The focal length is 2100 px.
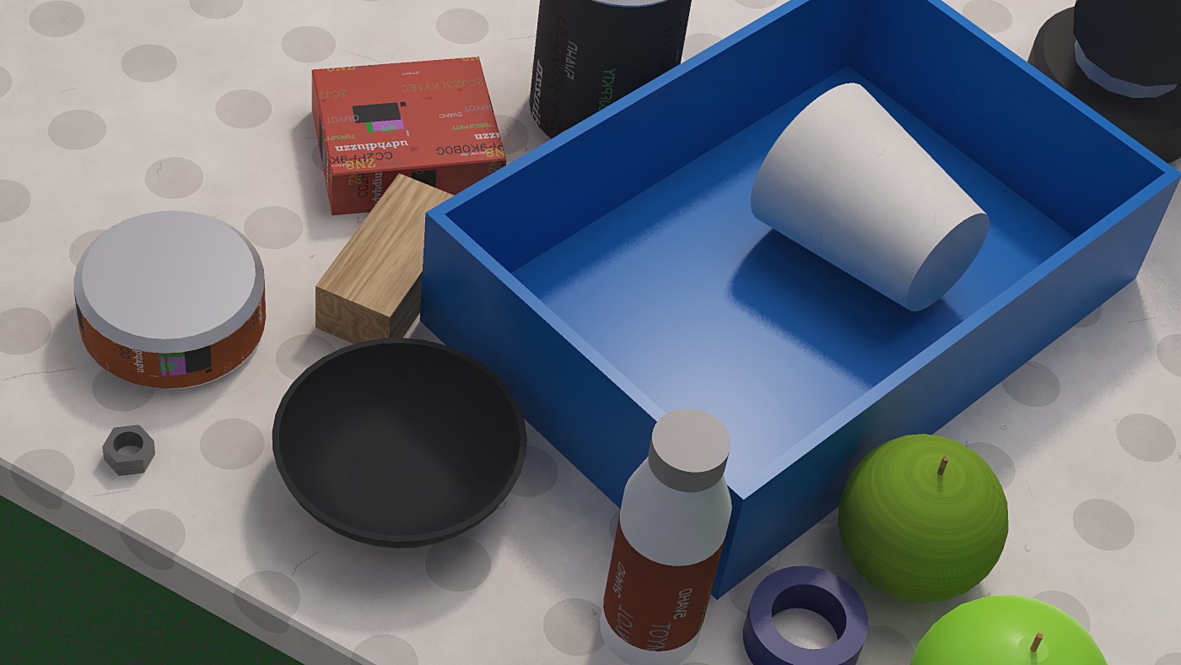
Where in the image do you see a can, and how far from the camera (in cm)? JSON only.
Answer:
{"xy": [170, 300], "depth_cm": 93.9}

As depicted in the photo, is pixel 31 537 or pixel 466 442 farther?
pixel 31 537

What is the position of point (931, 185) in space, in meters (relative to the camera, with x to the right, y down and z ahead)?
(0.158, -0.068, 0.975)

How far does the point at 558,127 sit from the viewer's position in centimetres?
106.0

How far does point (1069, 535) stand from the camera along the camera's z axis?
37.31 inches

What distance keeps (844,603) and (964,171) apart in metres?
0.293

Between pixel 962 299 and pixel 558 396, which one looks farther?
pixel 962 299

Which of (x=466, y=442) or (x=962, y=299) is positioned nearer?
(x=466, y=442)

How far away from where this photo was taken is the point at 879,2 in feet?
3.569

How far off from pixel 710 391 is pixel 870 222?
0.355 ft

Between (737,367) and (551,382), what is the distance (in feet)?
0.354

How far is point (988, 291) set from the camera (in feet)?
3.394

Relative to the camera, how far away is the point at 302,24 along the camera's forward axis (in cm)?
111.4

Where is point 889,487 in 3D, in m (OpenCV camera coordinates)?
(0.125, 0.065, 0.878)

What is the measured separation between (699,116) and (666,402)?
16.1cm

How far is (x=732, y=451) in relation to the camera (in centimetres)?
95.6

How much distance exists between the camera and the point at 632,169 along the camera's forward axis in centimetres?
103.2

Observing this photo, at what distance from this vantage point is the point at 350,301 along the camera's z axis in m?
0.956
